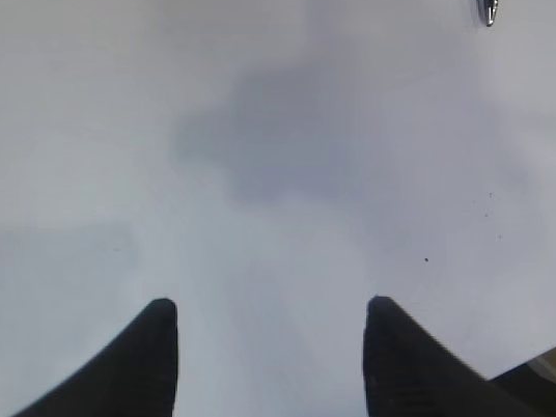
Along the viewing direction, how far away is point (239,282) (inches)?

9.3 in.

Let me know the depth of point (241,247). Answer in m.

0.238 m.

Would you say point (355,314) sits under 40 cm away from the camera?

Yep.

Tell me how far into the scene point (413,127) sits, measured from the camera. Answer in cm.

25.5 cm.

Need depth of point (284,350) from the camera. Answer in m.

0.238 m.

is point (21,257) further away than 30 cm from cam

Nope.

